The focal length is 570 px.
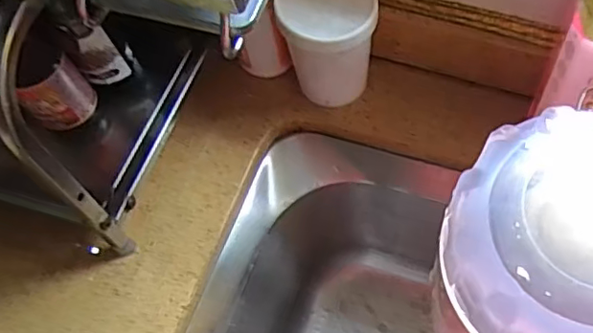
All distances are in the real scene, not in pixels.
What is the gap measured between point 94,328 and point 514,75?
367 millimetres

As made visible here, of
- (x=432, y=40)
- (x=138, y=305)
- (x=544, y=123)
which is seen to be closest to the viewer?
(x=544, y=123)

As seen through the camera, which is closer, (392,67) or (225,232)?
(225,232)

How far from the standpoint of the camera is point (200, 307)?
0.424m

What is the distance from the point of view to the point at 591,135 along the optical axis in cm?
11.8

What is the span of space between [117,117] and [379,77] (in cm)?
20.8

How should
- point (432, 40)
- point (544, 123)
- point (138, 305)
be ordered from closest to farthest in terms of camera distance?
point (544, 123) < point (138, 305) < point (432, 40)

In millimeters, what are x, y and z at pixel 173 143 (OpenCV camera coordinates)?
(-91, -16, 471)

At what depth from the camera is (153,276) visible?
0.421 meters

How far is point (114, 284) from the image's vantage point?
421 mm

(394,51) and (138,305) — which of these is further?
(394,51)

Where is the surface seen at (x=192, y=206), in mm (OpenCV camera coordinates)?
(-74, 31, 444)

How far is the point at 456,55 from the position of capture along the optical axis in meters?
0.456

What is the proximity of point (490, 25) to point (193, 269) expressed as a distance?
11.19 inches

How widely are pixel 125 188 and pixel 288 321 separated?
8.75 inches

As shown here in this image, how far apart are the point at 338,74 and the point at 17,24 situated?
0.209 m

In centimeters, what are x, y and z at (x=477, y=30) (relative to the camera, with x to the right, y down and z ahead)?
(13.9, -10.4, 42.9)

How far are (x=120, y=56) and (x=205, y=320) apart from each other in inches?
7.64

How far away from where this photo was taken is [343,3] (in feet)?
1.337

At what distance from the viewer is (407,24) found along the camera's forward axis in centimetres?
44.3

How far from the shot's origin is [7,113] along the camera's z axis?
11.74 inches

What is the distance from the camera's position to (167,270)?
0.422 m
